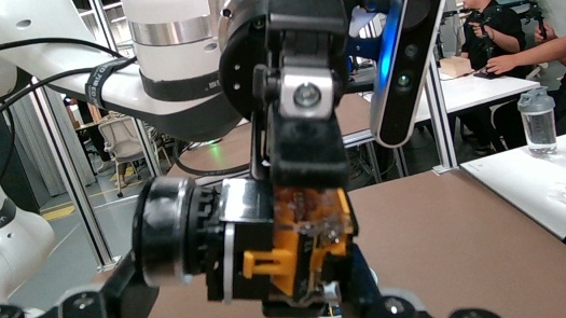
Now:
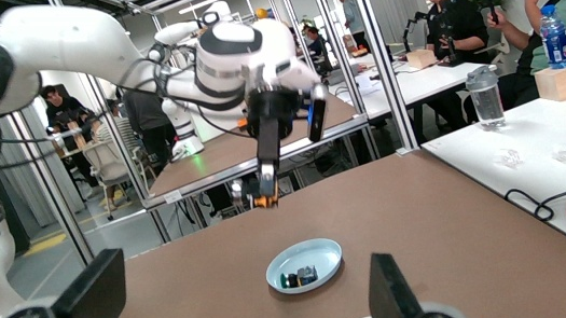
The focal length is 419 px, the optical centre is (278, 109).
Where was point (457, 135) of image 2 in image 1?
[501, 158]
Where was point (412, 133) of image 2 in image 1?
[452, 150]
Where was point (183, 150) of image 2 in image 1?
hidden
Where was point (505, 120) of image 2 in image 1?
[556, 147]
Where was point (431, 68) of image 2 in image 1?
[466, 78]
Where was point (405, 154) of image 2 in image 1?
[443, 173]
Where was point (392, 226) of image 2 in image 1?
[433, 257]
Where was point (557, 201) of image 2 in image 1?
out of view
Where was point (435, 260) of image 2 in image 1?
[485, 306]
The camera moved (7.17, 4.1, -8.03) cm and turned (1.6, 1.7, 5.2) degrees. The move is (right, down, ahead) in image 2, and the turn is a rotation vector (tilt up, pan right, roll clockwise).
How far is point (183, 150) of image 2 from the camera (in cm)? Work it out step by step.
Match in image 1: hidden, so can't triangulate
Depth ≈ 261.7 cm
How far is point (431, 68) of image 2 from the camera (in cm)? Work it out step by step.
Match in image 1: (466, 78)
Lens distortion: small
With the camera's turn undone = (466, 78) rotated by (-1.6, -1.7, -5.2) degrees = (448, 74)
Shift in x = 448 − 431 = 17 px
Pixels from centre = 448 − 278 = 170 px
Depth = (focal length × move right − pixels from centre × move ahead) / shift = (419 × 7.17 − 170 × (-8.03)) / 17 = (3004.23 − (-1365.1)) / 17 = 4369.33 / 17 = 257.0 cm
